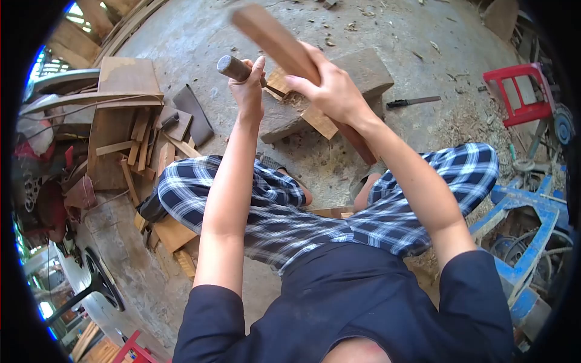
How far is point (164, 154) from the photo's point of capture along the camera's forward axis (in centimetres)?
63.7

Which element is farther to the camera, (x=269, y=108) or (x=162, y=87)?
(x=162, y=87)

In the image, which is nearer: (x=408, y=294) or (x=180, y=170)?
(x=408, y=294)

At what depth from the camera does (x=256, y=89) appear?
302mm

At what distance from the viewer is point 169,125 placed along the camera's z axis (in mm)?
655

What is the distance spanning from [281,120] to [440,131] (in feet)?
2.15

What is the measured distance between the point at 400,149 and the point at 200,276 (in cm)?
31.1

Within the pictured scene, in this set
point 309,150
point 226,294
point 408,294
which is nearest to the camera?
point 408,294

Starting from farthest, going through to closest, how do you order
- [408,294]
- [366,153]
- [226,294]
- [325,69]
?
[366,153] > [325,69] > [226,294] > [408,294]

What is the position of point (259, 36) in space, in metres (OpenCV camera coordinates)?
(-0.056, -0.221, 0.212)

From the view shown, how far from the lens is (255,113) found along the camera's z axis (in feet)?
1.04

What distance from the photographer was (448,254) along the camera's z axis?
0.18m

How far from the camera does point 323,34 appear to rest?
22.56 inches

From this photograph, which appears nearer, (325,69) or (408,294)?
(408,294)

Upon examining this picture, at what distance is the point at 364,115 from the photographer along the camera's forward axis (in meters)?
0.22

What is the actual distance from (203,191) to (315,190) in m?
0.43

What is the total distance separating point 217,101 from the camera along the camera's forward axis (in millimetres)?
661

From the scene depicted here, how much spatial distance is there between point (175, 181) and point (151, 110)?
65.6 cm

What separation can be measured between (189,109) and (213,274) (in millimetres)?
710

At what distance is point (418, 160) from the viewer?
21.2 cm

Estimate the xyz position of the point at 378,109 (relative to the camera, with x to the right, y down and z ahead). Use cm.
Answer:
(30.7, -27.7, 60.9)

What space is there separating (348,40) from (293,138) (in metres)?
0.48

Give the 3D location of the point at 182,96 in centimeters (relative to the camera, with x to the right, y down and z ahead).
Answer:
(-49.3, -37.7, 63.0)
